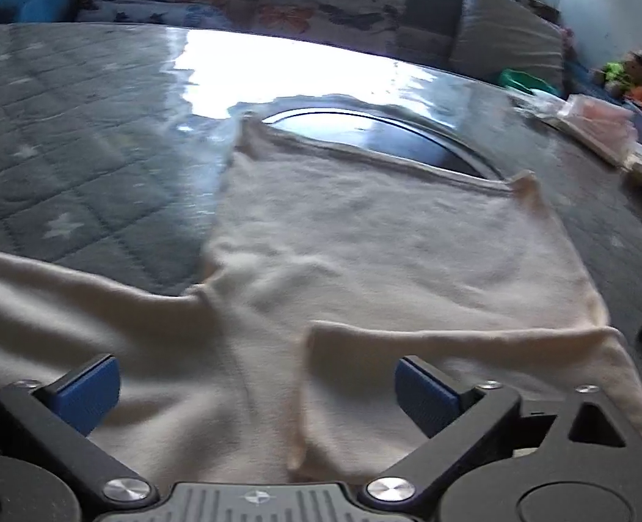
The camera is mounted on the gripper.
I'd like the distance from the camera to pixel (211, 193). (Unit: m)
0.291 m.
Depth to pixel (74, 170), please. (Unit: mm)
274 mm.
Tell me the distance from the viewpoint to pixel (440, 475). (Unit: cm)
6.4 cm.
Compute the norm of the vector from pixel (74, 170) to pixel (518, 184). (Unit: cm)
37.1 cm.
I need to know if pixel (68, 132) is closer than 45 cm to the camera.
Yes.
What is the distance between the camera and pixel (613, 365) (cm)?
22.9 cm.
